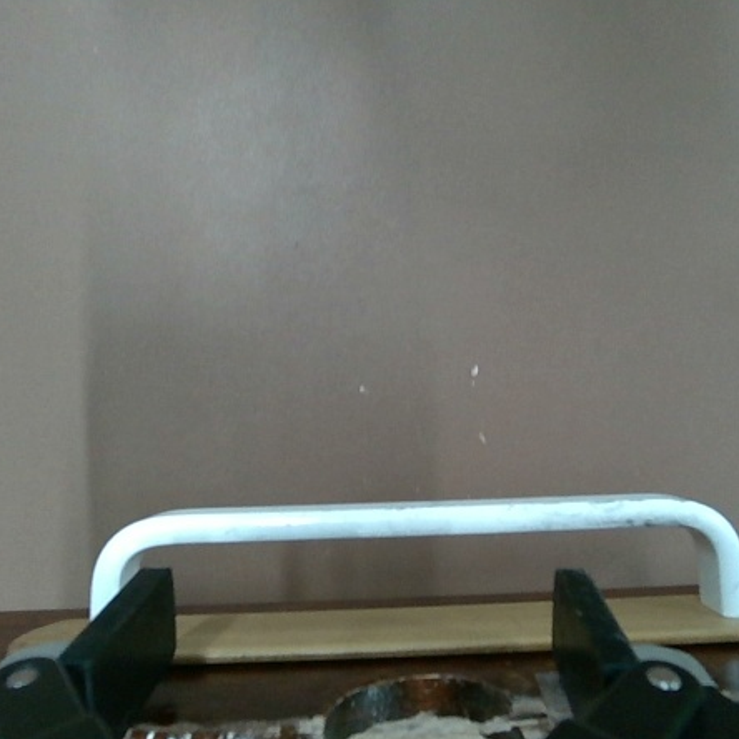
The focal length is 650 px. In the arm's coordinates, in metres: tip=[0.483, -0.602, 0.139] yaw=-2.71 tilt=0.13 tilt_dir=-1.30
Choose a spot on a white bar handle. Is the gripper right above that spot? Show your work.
White bar handle: at (415, 521)
Where the gripper would land: (378, 503)
Error right in the image ≈ 0.014 m
Error up in the image ≈ 0.020 m (as if seen from straight overhead; perspective puts the point's pixel below the landing spot)
Image right, in the arm's axes = (cos(yaw), sin(yaw)) = (cos(-2.71), sin(-2.71)) = (-0.908, -0.418)
Image up, in the arm's axes = (-sin(yaw), cos(yaw)) = (0.418, -0.908)
Move = error right × image right + error up × image up = 0.014 × (-0.908, -0.418) + 0.020 × (0.418, -0.908) = (-0.004, -0.024) m
Target = tip + move = (0.483, -0.602) + (-0.004, -0.024) = (0.479, -0.626) m
Distance to move = √((-0.004)² + (-0.024)²) = 0.024 m
Lined up (within 0.02 m)? 0.024 ≥ 0.02, so no
